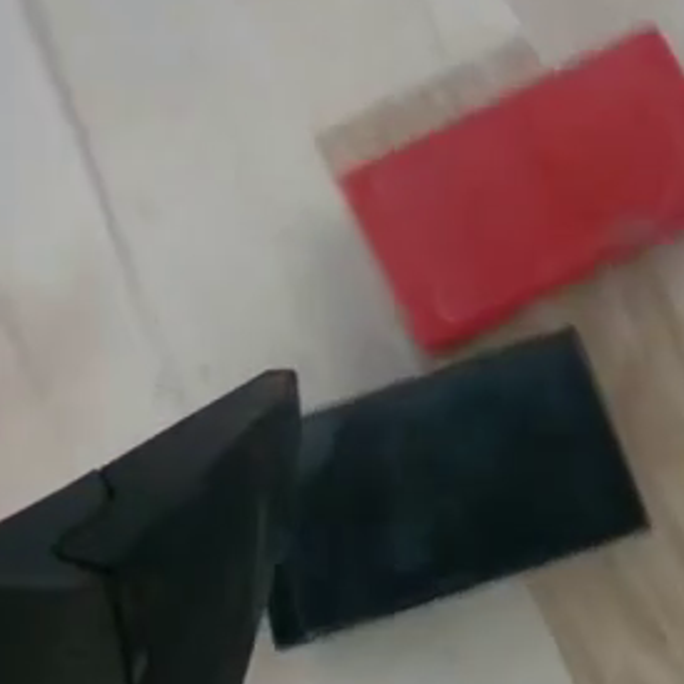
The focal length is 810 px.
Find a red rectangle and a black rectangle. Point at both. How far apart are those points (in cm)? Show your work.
Red rectangle: at (587, 168), depth ≈ 13.6 cm
Black rectangle: at (465, 483), depth ≈ 12.7 cm
Gap in the image plane ≈ 5.5 cm
Depth gap = 13.6 − 12.7 = 0.9 cm
Straight-line distance = √(gap in the image plane² + depth gap²) = √(5.5² + 0.9²) = 5.6 cm
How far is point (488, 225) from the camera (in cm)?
13.5
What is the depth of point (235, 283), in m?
0.15
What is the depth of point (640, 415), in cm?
14.3
